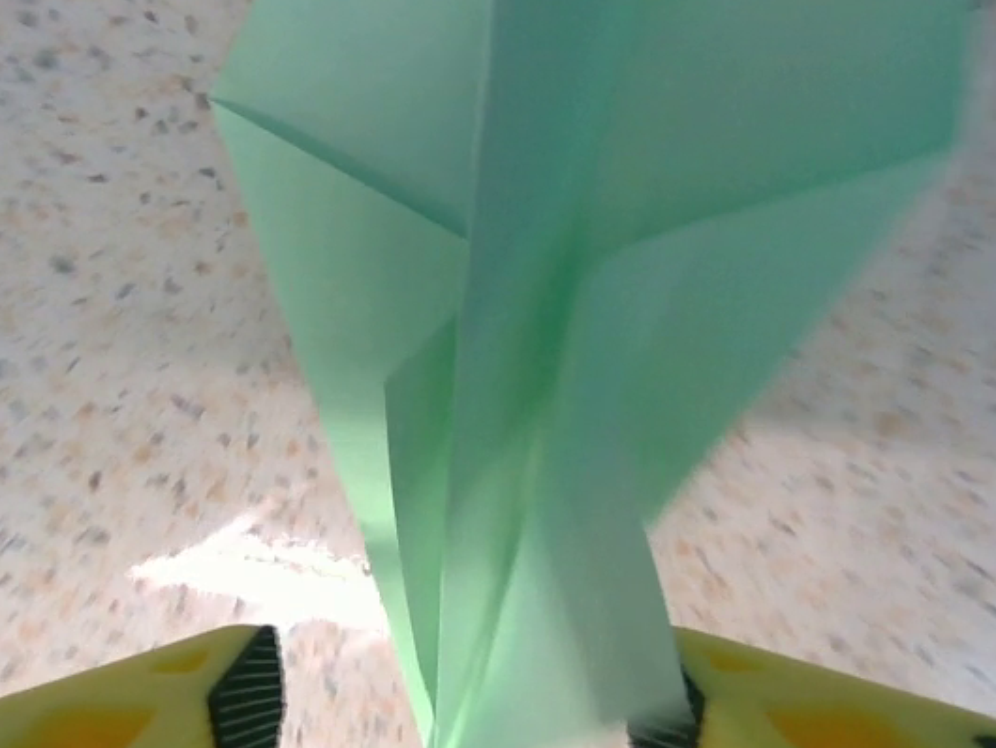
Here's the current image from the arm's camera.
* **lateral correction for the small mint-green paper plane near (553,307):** right
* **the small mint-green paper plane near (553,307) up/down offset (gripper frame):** up by 2.9 cm
